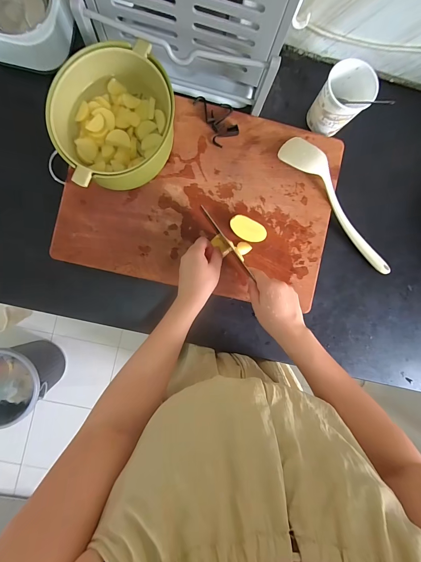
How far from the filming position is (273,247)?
52.6 cm

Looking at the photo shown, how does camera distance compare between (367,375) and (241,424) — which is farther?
(367,375)

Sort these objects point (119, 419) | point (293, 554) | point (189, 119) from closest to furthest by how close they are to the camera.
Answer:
point (293, 554), point (119, 419), point (189, 119)

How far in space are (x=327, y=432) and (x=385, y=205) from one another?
50.1 cm

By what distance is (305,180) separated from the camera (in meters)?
0.531

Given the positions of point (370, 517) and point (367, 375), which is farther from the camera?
point (367, 375)

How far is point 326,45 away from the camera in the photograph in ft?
1.746

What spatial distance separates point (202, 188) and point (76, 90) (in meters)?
0.242

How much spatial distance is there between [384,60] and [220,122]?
13.20 inches

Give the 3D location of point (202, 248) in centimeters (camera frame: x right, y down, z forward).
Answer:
(-1.3, -5.4, 46.4)

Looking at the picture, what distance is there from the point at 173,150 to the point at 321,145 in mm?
284

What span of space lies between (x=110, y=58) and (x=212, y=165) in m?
0.218

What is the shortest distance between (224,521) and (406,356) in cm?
55.7

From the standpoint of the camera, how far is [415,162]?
0.579m

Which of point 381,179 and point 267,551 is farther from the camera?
point 381,179

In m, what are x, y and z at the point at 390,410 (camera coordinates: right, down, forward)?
(0.680, 0.488, 1.055)

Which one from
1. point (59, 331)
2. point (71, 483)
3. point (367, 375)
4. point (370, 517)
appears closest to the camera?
point (370, 517)

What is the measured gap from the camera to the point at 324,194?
52.9 centimetres

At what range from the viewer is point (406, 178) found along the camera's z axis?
577 millimetres

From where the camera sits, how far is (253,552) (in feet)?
0.569

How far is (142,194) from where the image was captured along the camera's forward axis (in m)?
0.511

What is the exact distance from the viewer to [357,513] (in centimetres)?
20.2

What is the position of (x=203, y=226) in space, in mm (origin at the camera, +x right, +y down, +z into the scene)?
(-13, -102, 520)
